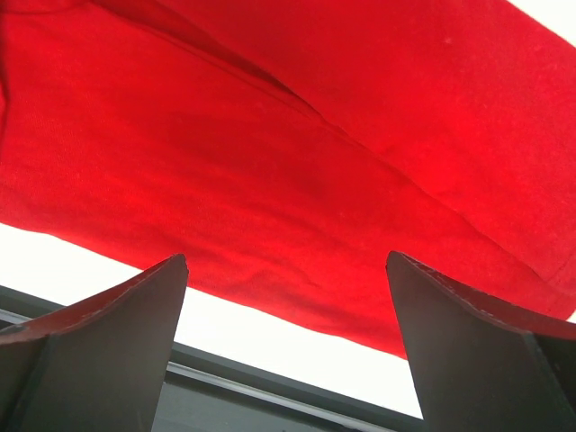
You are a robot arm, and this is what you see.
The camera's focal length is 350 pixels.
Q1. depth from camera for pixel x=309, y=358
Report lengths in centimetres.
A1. Roughly 26.5 centimetres

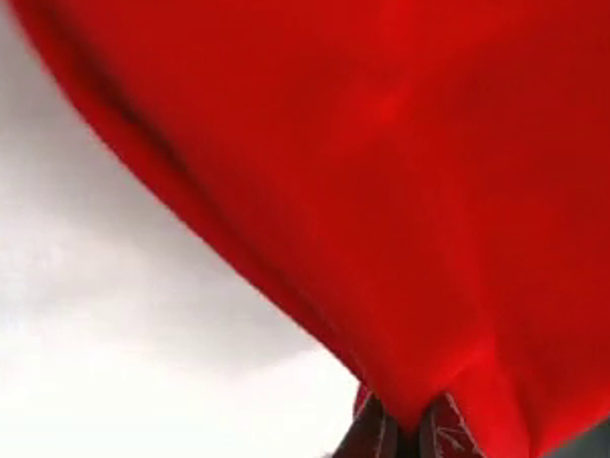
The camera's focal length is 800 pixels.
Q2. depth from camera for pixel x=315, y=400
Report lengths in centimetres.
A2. Roughly 30.4 centimetres

